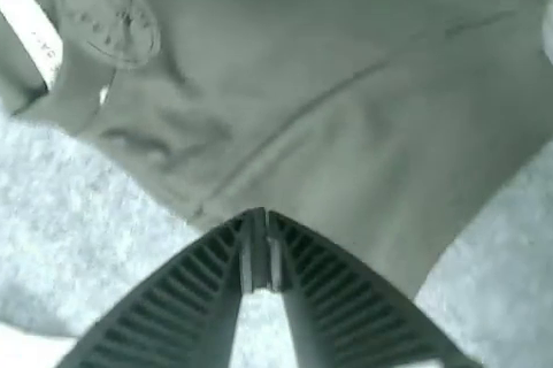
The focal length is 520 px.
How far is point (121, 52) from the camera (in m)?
0.19
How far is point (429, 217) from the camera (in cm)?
21.4
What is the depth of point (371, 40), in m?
0.19
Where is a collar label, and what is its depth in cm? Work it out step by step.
Position in the image: (16, 7)
Opposite edges: (6, 20), (36, 1)
Size in the image = sqrt((36 - 6)^2 + (20 - 1)^2) = 36 px
True size: about 1.2 cm
Distance from the camera = focal length * true size / size in the image = 520 * 1.2 / 36 = 17.3 cm
